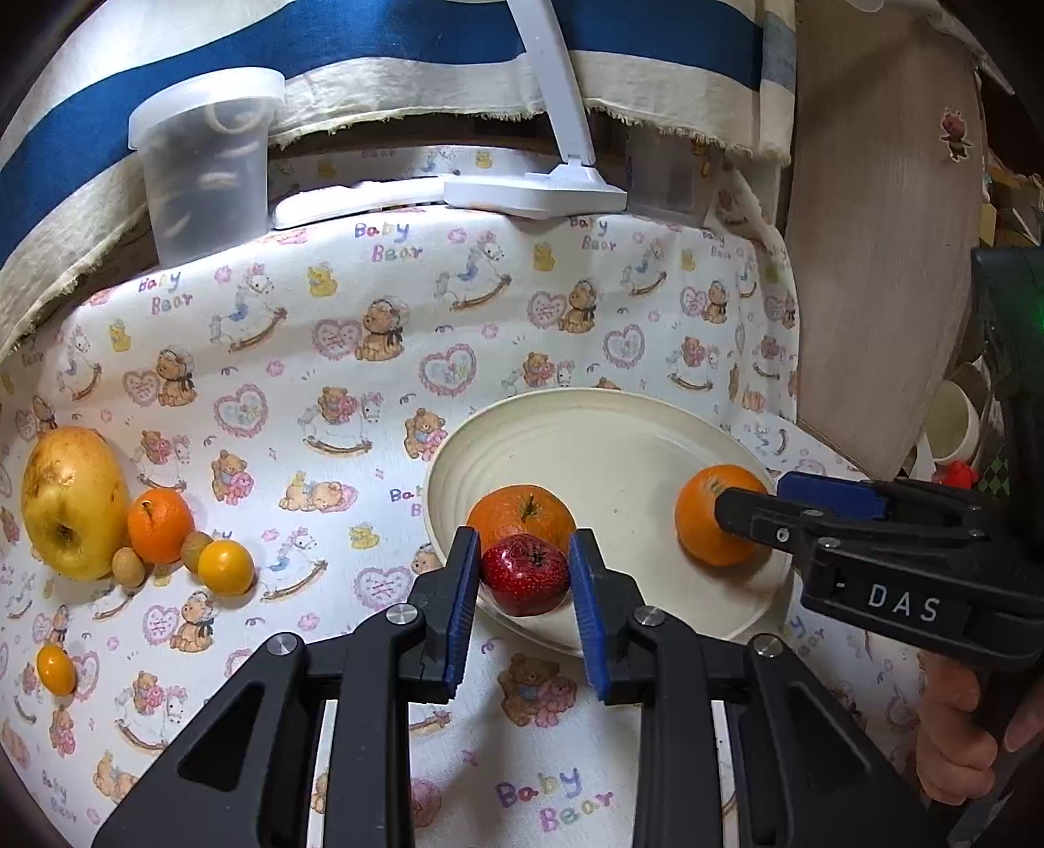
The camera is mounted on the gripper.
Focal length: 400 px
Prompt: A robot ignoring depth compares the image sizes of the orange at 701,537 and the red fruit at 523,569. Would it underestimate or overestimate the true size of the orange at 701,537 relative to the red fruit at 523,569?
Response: underestimate

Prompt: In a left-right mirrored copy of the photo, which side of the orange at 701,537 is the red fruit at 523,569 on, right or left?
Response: right

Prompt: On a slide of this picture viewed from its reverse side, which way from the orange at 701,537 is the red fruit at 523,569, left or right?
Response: right

